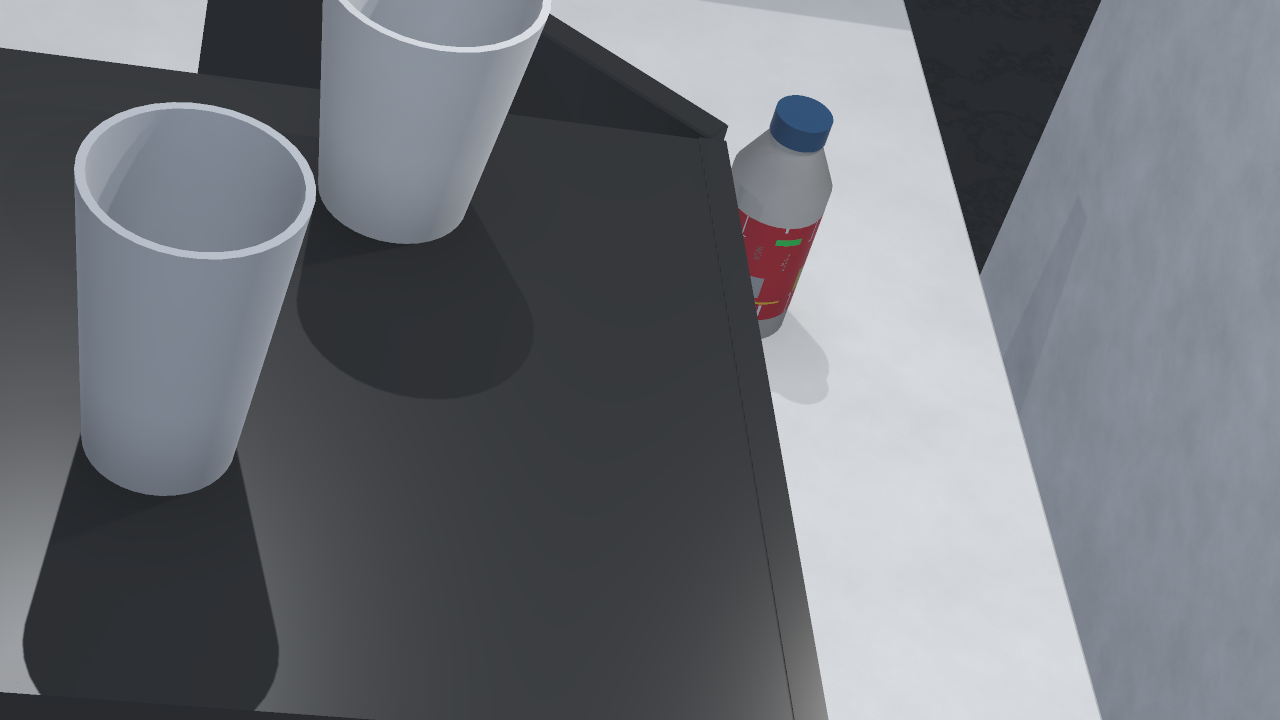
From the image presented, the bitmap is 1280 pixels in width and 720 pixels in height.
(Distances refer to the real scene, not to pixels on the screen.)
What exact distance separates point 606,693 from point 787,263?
0.547m

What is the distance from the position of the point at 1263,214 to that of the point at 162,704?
0.870 metres

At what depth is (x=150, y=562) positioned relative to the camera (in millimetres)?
751

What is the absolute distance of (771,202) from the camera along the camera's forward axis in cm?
124.3

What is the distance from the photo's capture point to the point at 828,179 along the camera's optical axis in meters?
1.257

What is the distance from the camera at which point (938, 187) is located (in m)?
1.446

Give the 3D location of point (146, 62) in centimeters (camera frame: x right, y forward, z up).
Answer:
(-27.4, 135.7, 16.5)

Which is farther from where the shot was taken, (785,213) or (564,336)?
(785,213)

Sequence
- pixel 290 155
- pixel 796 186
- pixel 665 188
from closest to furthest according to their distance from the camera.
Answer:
pixel 290 155
pixel 665 188
pixel 796 186

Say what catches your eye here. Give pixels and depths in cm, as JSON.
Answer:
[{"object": "cup", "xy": [174, 305], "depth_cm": 70.4}]

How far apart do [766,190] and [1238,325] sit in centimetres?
34.0

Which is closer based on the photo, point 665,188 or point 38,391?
point 38,391

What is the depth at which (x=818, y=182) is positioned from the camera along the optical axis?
4.094 ft

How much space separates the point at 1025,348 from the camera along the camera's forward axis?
68.31 inches

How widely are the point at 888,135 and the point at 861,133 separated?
0.69 inches

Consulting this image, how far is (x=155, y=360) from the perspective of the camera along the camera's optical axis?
2.370 ft

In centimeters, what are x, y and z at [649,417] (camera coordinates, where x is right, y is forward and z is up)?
(0.3, 84.9, -2.0)

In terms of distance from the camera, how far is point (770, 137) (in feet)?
4.076
